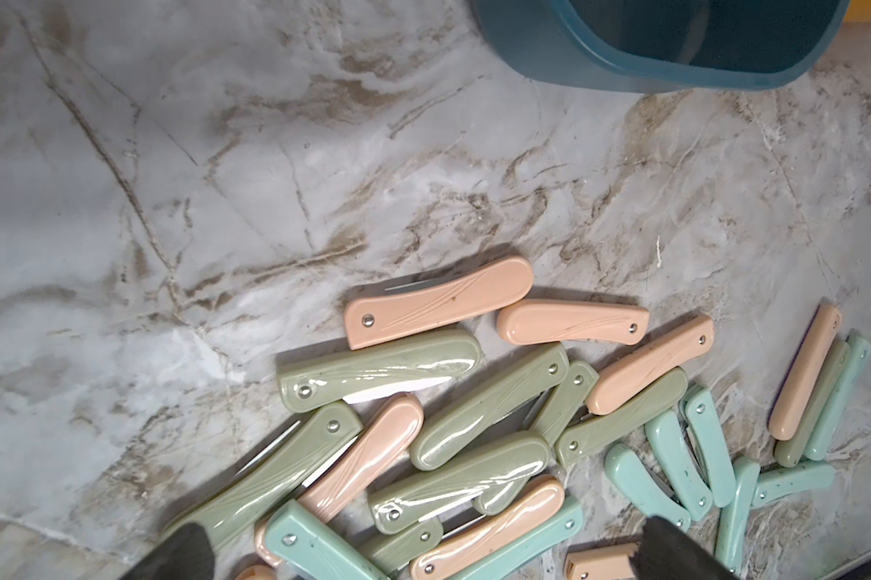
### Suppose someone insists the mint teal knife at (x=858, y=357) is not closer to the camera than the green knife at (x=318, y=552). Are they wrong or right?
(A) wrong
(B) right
(B) right

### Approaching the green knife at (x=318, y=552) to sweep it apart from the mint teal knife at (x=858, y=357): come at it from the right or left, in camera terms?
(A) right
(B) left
(A) right

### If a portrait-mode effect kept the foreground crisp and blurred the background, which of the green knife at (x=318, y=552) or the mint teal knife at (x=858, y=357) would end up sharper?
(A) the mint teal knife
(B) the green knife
(B) the green knife

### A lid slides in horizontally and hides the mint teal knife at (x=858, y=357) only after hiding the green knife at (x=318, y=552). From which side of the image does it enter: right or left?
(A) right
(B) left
(B) left

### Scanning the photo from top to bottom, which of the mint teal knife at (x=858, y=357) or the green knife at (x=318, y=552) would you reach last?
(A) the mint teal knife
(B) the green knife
(B) the green knife

